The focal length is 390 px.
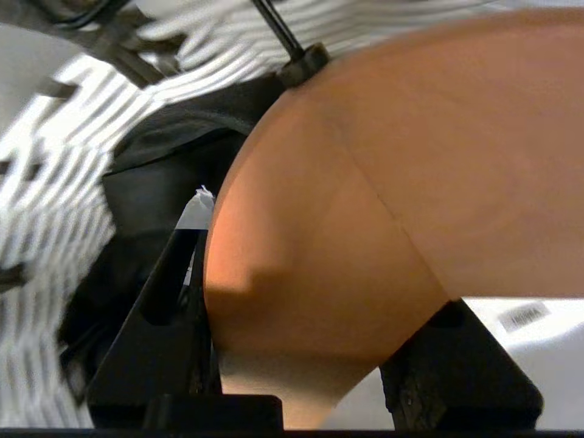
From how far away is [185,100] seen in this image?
0.135 meters

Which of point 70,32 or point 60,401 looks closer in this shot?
point 70,32

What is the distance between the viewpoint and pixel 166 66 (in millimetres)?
120

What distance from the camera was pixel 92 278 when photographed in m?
0.197

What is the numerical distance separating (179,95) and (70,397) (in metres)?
0.183

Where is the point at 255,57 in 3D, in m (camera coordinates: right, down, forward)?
(-0.012, -0.053, 0.129)

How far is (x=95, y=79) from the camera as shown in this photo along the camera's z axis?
116 millimetres

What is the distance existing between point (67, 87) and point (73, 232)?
0.275 feet

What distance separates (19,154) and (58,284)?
0.085m

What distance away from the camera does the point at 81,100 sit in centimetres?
12.1

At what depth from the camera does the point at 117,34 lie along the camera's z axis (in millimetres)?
105

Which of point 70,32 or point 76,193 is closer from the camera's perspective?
point 70,32

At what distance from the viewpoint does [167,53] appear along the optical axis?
0.379 feet

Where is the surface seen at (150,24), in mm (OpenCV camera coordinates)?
(-39, -54, 105)

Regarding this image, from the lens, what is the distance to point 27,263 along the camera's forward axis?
0.534ft

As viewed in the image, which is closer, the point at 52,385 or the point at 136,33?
the point at 136,33

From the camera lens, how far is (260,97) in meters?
0.141

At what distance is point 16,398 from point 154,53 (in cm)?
18.5

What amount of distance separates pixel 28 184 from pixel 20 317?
0.077 metres

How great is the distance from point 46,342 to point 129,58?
160mm

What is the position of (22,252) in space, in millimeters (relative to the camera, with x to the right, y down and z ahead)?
(-116, 14, 157)
